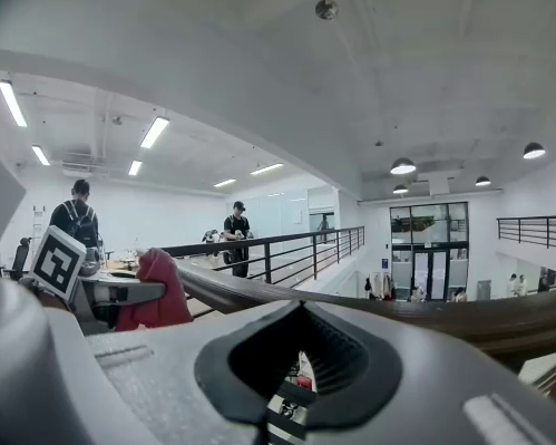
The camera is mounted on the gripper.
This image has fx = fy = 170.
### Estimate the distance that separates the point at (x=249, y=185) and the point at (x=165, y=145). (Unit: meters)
About 3.45 meters apart.

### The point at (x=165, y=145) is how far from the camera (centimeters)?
442 centimeters.

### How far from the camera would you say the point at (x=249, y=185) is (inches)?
It's roughly 275 inches from the lens.

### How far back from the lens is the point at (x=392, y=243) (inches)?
246 inches, roughly.

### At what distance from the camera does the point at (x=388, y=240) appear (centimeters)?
I'd estimate 618 centimeters.

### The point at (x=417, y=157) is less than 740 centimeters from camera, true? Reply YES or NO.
YES

